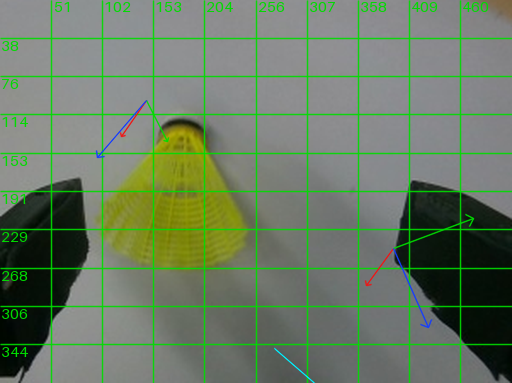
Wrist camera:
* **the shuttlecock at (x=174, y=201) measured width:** 3 inches
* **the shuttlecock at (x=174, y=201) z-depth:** 8 inches
